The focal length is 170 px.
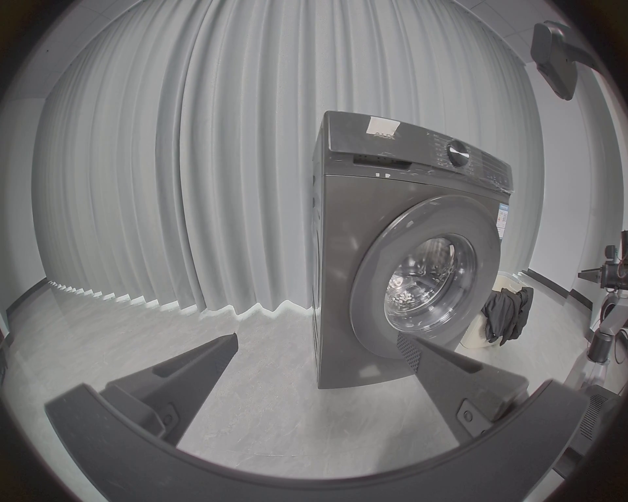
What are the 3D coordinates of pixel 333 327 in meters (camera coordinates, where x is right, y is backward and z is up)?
(0.053, -0.416, -0.199)

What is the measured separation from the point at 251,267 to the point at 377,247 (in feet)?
2.532

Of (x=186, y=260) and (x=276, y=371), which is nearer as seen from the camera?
(x=276, y=371)

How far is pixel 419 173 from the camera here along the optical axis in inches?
11.52

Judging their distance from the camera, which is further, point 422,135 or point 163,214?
point 163,214

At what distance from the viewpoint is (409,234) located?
1.023ft

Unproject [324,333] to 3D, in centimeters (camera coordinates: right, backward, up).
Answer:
(3.0, -42.2, -21.9)

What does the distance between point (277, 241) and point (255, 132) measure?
0.539 metres

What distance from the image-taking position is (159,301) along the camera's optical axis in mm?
873

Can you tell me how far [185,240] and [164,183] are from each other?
0.327m

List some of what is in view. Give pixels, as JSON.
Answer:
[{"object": "clothes", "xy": [505, 314]}]

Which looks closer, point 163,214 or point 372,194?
point 372,194

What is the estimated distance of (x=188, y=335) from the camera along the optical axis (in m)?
0.742

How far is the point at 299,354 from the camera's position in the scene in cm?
71.2

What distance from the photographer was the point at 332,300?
0.387 m

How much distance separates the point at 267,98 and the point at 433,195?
0.823 meters

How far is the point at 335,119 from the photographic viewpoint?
0.259 metres

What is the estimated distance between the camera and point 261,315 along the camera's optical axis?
3.145ft
